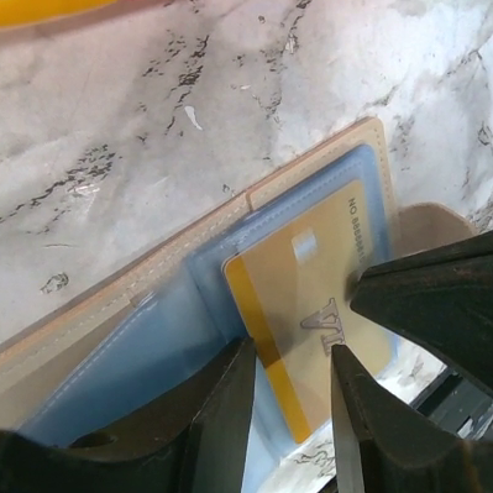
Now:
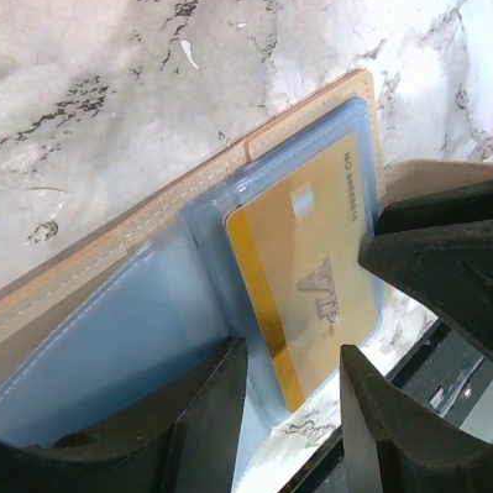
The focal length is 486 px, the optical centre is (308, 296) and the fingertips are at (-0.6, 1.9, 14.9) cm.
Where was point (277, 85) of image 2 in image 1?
[282, 138]
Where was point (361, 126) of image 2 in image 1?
[367, 172]
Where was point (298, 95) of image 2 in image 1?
[304, 146]
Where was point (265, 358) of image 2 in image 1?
[269, 392]
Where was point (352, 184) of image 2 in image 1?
[359, 227]
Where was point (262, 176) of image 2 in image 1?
[259, 225]
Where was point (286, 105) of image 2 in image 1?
[291, 156]
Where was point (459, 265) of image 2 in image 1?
[452, 305]
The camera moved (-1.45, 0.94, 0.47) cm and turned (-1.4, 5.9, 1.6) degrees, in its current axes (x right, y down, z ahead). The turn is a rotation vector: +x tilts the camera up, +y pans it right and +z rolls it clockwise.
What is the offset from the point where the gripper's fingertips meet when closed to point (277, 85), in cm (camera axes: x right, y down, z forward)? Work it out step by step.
Match in image 1: (282, 138)
Lens distortion: small
With the camera's turn undone = (282, 138) rotated by (1.4, -5.9, -1.6) degrees = (226, 124)
Shift in x = 226 - 277 = -51 px
Pixels from centre = 226 - 308 = -82 px
Depth = (focal length × move right - pixels from centre × move ahead) / shift = (486 × (-1.45) - (-82) × 0.47) / (-51) = (-704.7 - (-38.54)) / (-51) = -666.16 / (-51) = 13.1 cm
Right of the camera = (x - centre x) × depth / focal length = (277 - 308) × 13.1 / 486 = -0.8 cm
Down from the camera = (y - centre y) × depth / focal length = (85 - 296) × 13.1 / 486 = -5.7 cm
From the fingertips = (right, down, depth) - fingertips = (-0.8, -5.7, 13.1) - (-0.6, 1.9, 14.9) = (-0.2, -7.6, -1.8) cm
Between the fingers? no
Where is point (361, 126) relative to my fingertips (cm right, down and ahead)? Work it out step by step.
Match in image 1: (367, 172)
Lens distortion: small
With the camera's turn undone = (367, 172) rotated by (1.4, -5.9, -1.6) degrees = (313, 159)
Shift in x = 313 - 361 = -48 px
Pixels from centre = 313 - 308 = 5 px
Depth = (focal length × move right - pixels from centre × move ahead) / shift = (486 × (-1.45) - 5 × 0.47) / (-48) = (-704.7 - 2.35) / (-48) = -707.05 / (-48) = 14.7 cm
Right of the camera = (x - centre x) × depth / focal length = (361 - 308) × 14.7 / 486 = 1.6 cm
Down from the camera = (y - centre y) × depth / focal length = (126 - 296) × 14.7 / 486 = -5.1 cm
From the fingertips = (right, down, depth) - fingertips = (1.6, -5.1, 14.7) - (-0.6, 1.9, 14.9) = (2.2, -7.0, -0.2) cm
Between the fingers? no
